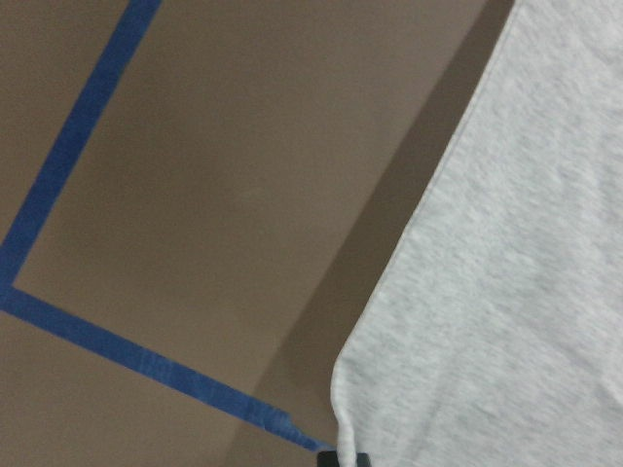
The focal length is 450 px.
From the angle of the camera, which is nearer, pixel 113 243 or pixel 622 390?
pixel 113 243

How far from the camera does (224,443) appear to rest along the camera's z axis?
17.7 cm

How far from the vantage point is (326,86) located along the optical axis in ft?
0.568

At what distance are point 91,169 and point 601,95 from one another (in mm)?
201

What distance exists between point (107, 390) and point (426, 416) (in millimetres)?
126

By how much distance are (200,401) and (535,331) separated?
13.8 cm

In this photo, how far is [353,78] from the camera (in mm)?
174

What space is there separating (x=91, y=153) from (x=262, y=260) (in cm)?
7.4

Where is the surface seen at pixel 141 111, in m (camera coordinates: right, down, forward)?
(-0.063, -0.046, 0.168)

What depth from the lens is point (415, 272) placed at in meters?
0.180

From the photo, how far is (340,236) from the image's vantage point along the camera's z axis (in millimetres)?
177

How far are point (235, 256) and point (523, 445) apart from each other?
0.143 m

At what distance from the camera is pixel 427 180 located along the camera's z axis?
17.8 cm

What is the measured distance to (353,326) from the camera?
0.588 ft

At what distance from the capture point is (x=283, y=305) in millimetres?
177

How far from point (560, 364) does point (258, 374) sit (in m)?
0.125

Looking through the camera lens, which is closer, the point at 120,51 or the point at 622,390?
the point at 120,51

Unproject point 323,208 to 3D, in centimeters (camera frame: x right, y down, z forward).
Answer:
(0.5, -1.1, 17.6)

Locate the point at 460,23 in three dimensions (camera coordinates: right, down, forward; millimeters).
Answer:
(58, -83, 176)

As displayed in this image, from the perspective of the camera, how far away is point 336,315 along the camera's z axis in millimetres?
179
